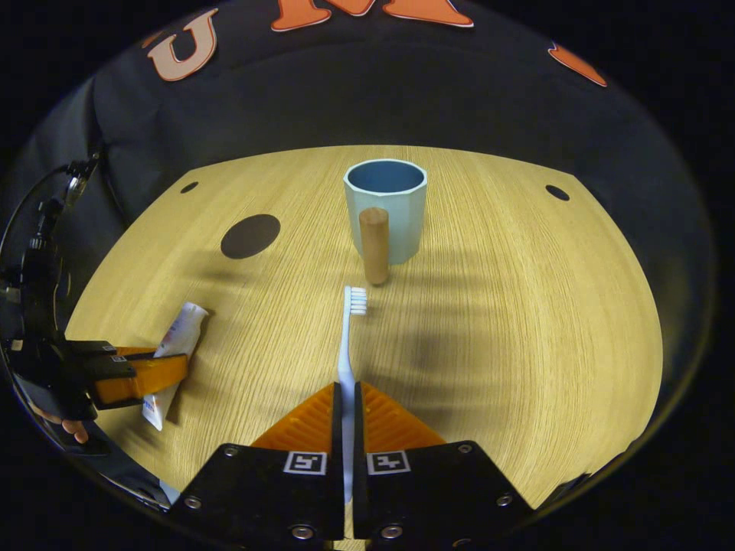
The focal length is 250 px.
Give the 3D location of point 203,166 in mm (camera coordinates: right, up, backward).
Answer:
(-462, 367, -521)

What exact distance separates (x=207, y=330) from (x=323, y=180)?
30.5 centimetres

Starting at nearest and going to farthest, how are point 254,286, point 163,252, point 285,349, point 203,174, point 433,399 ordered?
point 433,399
point 285,349
point 254,286
point 163,252
point 203,174

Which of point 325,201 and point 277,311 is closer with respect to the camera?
point 277,311

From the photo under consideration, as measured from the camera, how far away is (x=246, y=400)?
16.4cm

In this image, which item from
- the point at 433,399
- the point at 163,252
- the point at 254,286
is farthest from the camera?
the point at 163,252

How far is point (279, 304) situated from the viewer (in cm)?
22.5

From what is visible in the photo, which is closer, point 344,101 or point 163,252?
point 163,252

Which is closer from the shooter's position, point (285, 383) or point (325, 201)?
point (285, 383)

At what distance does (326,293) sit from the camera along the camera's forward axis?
9.10 inches

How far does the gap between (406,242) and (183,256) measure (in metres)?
0.305

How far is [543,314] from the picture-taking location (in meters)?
0.201

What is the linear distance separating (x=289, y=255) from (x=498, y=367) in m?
0.248

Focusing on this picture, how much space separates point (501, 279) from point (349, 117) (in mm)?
435

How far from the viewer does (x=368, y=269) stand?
0.666ft

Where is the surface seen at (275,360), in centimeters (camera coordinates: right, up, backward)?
(-7.9, -8.3, -18.9)

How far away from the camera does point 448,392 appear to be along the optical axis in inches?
6.58

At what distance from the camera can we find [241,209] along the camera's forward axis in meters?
0.336

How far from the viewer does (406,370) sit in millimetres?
182

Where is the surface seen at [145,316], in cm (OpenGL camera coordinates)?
(-28.8, -5.9, -21.6)

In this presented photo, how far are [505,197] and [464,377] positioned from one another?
1.006 ft

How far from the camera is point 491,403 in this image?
15.6 cm

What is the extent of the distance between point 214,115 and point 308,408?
662 mm
